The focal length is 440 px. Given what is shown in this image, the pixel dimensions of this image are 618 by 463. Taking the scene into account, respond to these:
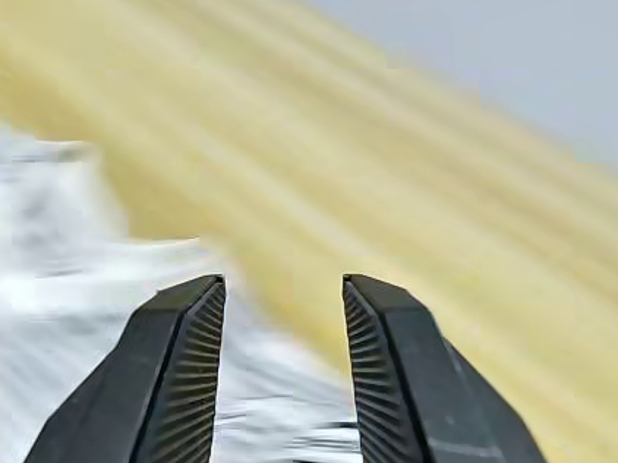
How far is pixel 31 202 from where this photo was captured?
0.785 ft

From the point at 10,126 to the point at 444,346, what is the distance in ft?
1.07

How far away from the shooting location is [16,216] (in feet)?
0.75

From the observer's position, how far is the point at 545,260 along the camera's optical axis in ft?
1.34

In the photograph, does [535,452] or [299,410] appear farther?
[299,410]

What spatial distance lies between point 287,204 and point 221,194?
0.167ft

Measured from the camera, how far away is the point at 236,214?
12.09 inches

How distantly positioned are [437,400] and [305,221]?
0.885 feet

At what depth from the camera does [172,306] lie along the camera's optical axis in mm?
77

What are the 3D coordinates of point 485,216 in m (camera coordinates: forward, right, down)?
(0.442, 0.172, -0.014)

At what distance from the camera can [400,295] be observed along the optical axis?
0.269 ft

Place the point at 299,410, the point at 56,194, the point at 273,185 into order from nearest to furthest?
1. the point at 299,410
2. the point at 56,194
3. the point at 273,185

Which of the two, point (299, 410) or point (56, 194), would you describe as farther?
point (56, 194)

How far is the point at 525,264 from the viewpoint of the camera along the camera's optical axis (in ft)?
1.27

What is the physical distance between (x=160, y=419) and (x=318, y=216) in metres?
0.29

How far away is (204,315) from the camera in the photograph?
0.271 feet

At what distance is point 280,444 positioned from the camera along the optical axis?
175mm

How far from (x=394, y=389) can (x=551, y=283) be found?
367 mm

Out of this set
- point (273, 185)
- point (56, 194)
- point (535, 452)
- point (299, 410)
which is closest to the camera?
point (535, 452)

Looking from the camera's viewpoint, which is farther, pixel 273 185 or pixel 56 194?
pixel 273 185

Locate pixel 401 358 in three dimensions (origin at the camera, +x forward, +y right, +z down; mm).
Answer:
(66, 14, 19)

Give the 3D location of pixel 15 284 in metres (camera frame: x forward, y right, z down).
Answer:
(0.197, -0.134, 0.024)

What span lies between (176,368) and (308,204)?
288 mm
